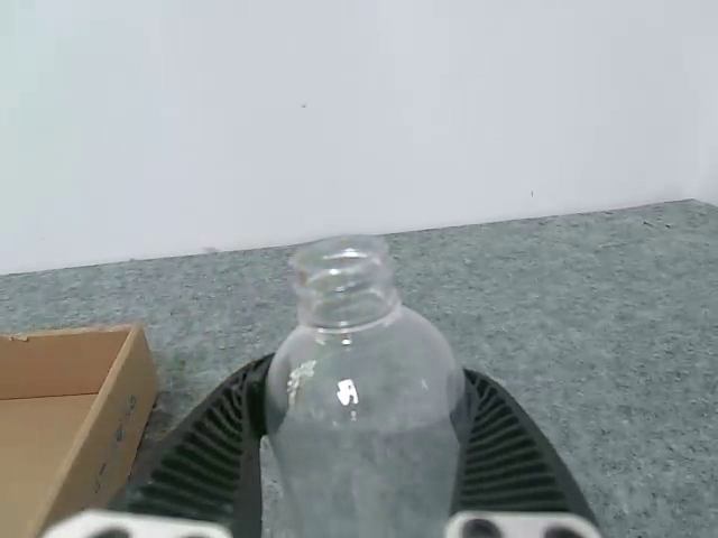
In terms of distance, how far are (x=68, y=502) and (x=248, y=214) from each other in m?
0.30

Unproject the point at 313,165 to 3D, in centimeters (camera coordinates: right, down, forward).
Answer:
(-5.3, -9.7, 46.8)

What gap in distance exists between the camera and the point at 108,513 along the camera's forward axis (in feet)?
0.24

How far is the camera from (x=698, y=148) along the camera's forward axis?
0.53 m

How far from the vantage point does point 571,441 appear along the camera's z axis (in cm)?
29.2

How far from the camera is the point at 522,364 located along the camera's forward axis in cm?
34.7

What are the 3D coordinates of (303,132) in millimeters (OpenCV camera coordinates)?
(-60, -122, 452)

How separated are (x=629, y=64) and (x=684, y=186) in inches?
6.43

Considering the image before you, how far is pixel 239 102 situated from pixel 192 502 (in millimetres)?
400

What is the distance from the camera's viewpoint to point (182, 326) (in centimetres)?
38.7

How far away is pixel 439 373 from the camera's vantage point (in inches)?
4.39

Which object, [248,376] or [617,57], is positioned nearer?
[248,376]

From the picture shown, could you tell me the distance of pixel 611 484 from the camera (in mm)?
268

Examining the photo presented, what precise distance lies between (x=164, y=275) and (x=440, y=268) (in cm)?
24.6

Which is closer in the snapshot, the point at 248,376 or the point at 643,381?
the point at 248,376

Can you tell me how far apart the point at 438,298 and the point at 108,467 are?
0.846 ft

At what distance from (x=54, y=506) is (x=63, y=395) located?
0.458 ft

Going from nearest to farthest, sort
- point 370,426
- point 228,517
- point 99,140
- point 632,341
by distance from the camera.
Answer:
point 228,517, point 370,426, point 632,341, point 99,140

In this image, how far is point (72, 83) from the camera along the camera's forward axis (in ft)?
1.31

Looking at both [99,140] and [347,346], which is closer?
[347,346]

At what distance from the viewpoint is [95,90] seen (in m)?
0.41

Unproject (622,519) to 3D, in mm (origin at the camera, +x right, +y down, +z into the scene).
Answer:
(125, 124, 252)

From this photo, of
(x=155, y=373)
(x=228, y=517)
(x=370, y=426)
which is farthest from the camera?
(x=155, y=373)
